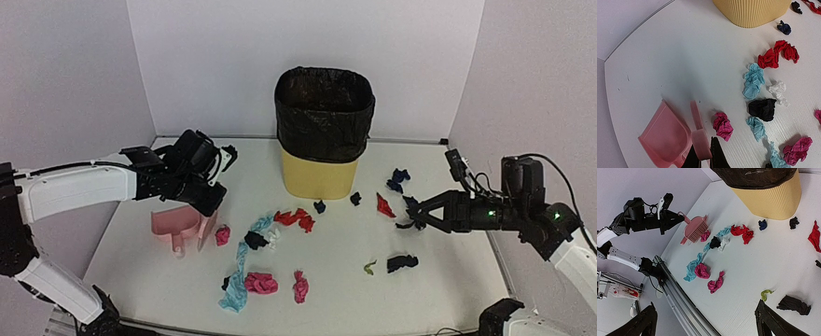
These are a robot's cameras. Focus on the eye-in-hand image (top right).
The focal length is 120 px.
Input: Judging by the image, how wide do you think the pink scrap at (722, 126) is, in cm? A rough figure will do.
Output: My estimate is 3 centimetres.
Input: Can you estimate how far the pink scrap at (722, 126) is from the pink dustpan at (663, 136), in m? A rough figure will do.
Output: 0.15 metres
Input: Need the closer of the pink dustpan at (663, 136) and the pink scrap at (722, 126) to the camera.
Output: Going with the pink scrap.
